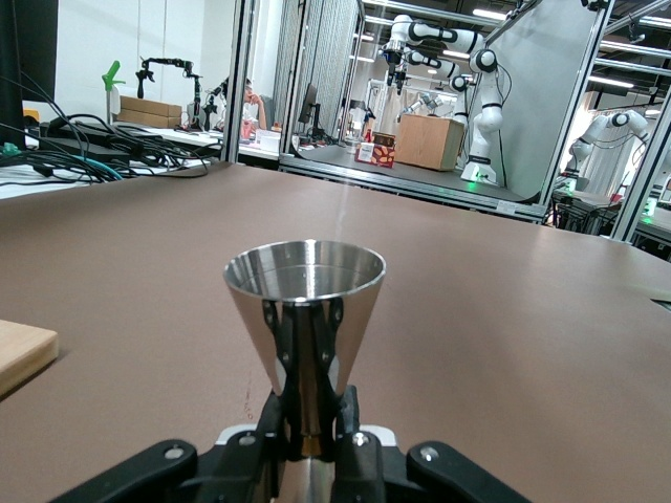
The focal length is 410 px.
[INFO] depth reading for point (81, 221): 502 mm
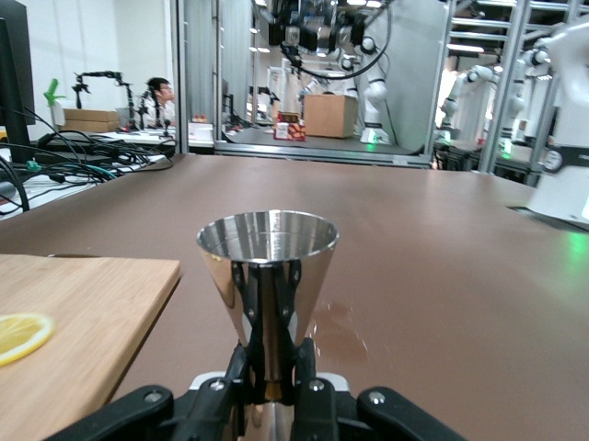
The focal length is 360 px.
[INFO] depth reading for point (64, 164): 809 mm
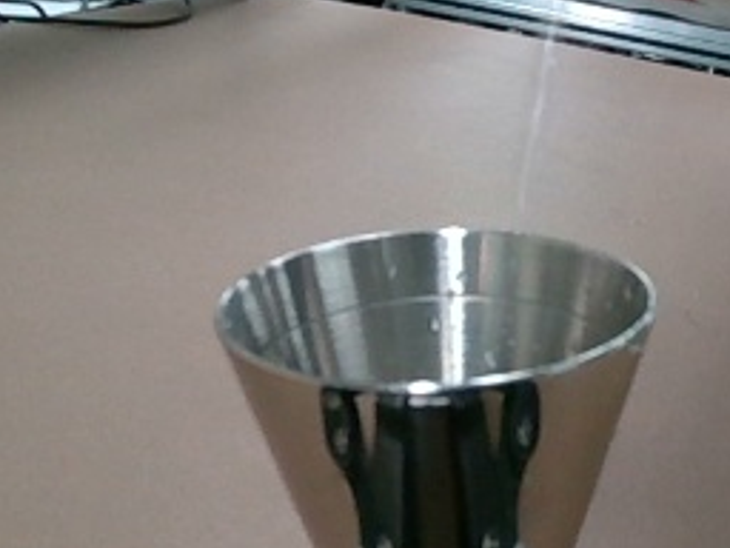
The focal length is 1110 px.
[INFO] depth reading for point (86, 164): 556 mm
